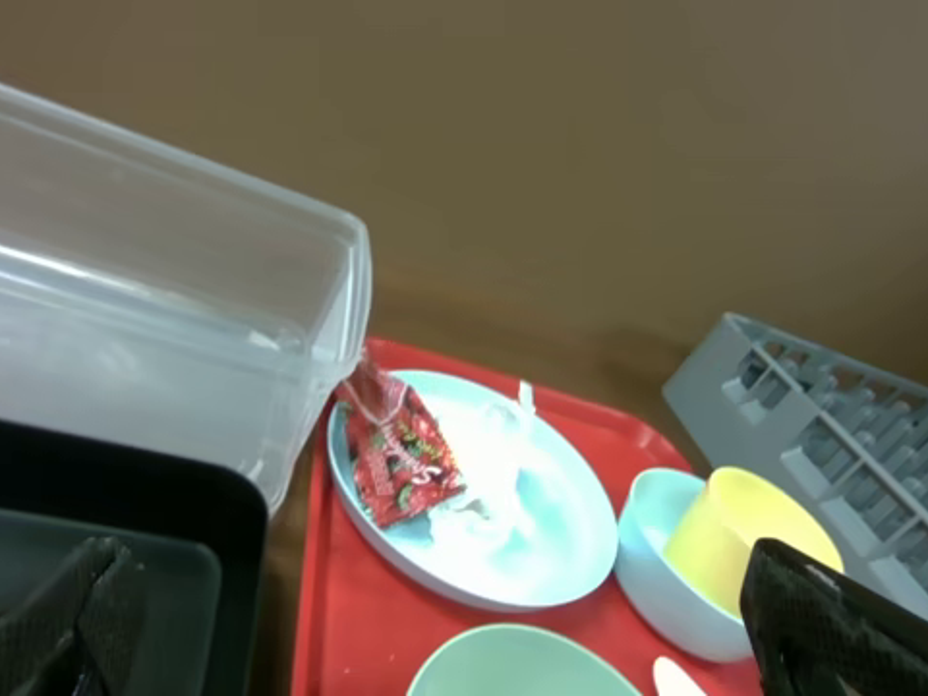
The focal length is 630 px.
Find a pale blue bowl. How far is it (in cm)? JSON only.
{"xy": [685, 617], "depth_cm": 33.0}
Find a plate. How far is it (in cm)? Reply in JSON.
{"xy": [522, 571], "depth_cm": 34.4}
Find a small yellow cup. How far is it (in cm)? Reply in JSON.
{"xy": [741, 511], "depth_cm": 33.9}
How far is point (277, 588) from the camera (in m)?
0.282
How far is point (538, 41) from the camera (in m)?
0.535
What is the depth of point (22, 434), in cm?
24.9
